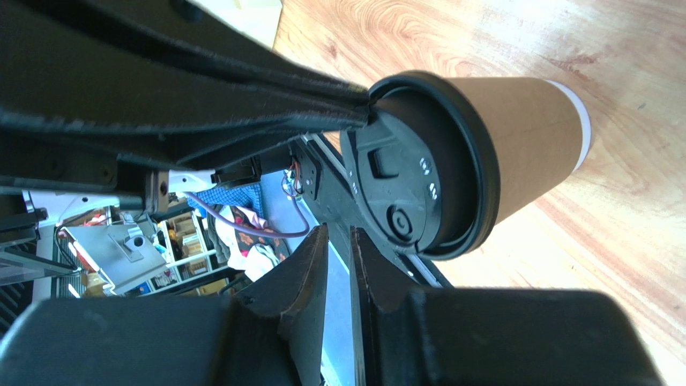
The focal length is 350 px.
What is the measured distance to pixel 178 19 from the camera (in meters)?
0.095

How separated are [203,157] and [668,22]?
0.201m

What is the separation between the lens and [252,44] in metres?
0.113

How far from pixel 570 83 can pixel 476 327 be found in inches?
7.68

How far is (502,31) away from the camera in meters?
0.204

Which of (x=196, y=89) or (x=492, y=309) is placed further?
(x=196, y=89)

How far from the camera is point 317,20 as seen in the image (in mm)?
400

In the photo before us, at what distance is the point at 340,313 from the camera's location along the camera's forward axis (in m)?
0.591

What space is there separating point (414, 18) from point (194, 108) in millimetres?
223

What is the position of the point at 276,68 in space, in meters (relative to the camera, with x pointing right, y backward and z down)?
(-0.021, -0.117, -0.042)

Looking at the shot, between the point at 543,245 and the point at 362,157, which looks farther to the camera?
the point at 543,245

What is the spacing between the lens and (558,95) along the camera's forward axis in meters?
0.166

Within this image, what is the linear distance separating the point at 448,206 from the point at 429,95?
0.045 m

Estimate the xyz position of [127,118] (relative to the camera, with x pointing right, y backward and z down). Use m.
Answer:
(-0.051, -0.083, -0.018)

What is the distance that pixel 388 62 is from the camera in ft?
1.004

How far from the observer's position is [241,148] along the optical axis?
15.4 cm

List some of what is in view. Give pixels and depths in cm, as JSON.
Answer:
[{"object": "lid", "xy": [403, 180], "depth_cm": 14.9}, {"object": "cup wall", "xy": [527, 137], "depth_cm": 14.1}]
